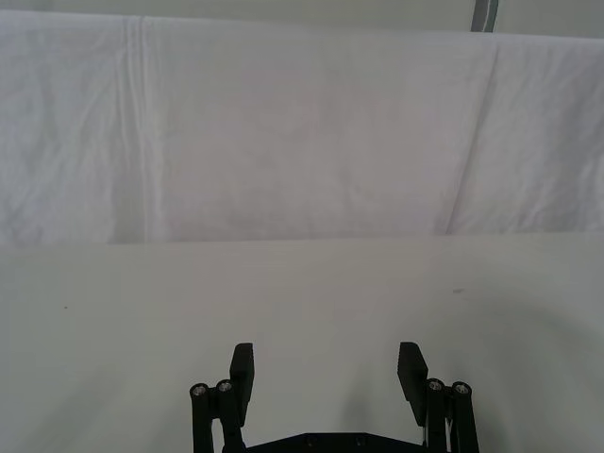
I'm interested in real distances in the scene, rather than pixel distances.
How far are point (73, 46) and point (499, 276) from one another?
2.046 ft

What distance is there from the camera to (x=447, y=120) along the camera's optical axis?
568 mm

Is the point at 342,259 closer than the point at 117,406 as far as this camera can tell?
No

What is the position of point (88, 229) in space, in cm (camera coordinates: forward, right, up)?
(58.2, -34.0, -0.5)

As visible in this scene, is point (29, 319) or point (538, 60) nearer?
point (29, 319)

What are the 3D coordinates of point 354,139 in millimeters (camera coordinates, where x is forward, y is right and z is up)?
(566, 74, 132)

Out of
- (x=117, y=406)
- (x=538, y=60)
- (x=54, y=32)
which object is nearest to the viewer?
(x=117, y=406)

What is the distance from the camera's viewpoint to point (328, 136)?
0.559 meters

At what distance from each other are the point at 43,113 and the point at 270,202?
33.3 centimetres

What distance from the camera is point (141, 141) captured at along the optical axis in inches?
20.93

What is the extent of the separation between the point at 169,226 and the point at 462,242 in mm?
464

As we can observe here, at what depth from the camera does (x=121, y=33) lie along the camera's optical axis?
46.6 centimetres

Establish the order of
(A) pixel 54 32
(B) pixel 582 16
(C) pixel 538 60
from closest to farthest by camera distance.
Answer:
(A) pixel 54 32 → (C) pixel 538 60 → (B) pixel 582 16

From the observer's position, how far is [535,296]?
45.3cm

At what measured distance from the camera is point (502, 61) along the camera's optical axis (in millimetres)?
538

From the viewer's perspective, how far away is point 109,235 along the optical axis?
1.940 feet

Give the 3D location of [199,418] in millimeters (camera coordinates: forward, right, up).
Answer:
(149, -42, -77)

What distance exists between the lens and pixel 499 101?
566 millimetres

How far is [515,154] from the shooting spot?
2.007ft

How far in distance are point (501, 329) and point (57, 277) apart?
0.530 meters

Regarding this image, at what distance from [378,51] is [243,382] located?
0.481m

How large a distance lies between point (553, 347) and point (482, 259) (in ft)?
0.602

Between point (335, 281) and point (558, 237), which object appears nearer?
point (335, 281)
